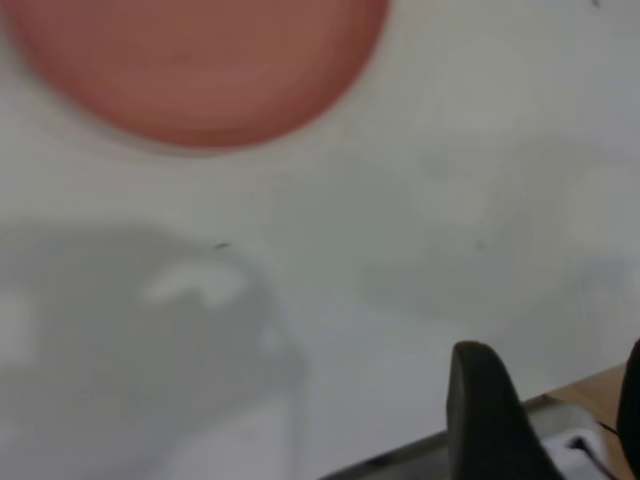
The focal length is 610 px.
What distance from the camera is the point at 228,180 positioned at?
0.320 m

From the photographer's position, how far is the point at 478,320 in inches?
14.66

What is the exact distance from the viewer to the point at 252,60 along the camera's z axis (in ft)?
1.062

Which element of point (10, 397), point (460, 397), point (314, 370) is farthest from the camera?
point (314, 370)

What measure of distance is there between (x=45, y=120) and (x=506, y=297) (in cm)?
27.4

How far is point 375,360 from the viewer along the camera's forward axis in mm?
348

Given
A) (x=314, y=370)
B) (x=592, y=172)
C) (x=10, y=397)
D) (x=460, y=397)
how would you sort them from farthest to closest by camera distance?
(x=592, y=172)
(x=314, y=370)
(x=10, y=397)
(x=460, y=397)

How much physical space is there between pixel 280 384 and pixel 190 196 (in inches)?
4.34

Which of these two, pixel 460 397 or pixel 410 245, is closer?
pixel 460 397

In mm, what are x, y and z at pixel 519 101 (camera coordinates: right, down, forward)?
(119, -91, 383)

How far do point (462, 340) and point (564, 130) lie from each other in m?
0.151

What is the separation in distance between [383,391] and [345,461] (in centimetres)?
4.4

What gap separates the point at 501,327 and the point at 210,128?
0.688 ft

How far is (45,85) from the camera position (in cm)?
29.2

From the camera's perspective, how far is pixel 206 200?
316 mm

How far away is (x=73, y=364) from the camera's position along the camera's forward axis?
29.3 cm

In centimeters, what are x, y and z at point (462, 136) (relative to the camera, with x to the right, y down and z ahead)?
(8.1, -6.7, 36.9)

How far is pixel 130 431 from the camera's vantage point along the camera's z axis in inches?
11.87

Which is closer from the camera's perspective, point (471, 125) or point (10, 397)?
point (10, 397)

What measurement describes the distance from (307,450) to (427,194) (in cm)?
16.0

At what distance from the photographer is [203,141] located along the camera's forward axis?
1.034 feet

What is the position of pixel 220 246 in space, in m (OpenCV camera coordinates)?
(-0.055, 0.000, 0.318)

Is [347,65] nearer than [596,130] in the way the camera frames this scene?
Yes
